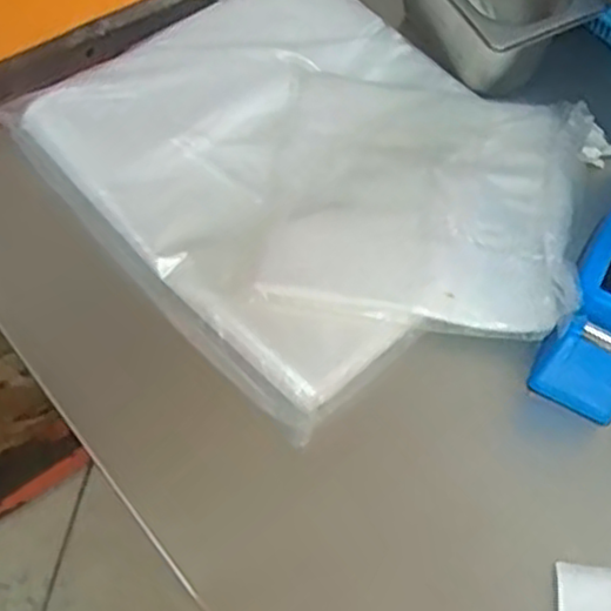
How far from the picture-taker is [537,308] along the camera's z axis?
52.6cm

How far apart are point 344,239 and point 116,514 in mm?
867

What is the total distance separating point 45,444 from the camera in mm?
1310

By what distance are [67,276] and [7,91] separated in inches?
6.58

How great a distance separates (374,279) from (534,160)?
0.488 ft

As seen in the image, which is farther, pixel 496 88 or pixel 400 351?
pixel 496 88

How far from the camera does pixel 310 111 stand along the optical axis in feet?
2.04

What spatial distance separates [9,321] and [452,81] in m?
0.38

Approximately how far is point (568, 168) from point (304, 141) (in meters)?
0.19

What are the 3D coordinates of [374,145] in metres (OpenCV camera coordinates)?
(0.051, -0.117, 0.597)

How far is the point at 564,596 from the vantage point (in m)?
0.48

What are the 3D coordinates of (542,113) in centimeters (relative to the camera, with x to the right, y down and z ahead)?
(18.2, -14.8, 62.1)

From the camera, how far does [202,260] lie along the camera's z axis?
56.2 cm

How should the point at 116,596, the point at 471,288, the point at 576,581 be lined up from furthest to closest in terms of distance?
the point at 116,596 → the point at 471,288 → the point at 576,581

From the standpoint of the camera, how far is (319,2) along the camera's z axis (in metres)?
0.67

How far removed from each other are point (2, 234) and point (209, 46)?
0.21 meters

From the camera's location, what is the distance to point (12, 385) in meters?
1.22

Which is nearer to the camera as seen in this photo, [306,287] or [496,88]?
[306,287]

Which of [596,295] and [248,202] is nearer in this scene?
[596,295]

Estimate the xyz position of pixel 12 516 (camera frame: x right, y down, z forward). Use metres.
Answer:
(-0.430, 0.310, 1.296)

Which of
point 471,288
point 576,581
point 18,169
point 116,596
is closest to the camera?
point 576,581

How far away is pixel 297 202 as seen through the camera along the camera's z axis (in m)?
0.57

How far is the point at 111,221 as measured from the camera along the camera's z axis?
1.895 ft
